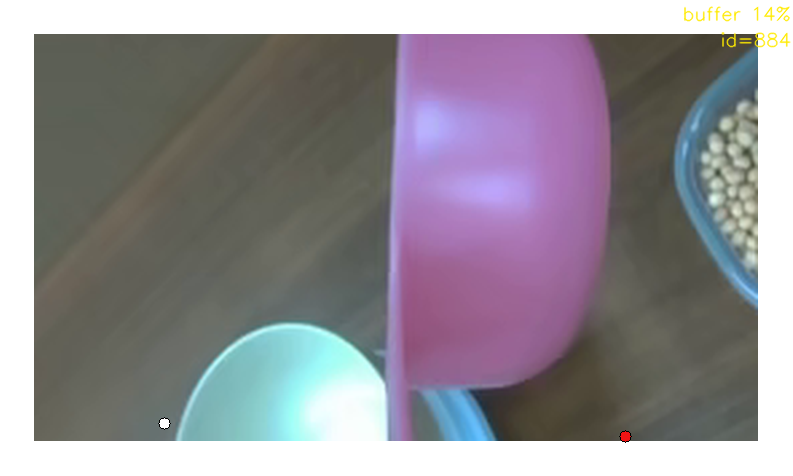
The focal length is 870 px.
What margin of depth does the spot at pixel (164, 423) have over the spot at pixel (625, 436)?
about 8.7 inches
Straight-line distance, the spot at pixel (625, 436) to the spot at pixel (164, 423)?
about 14.5 inches
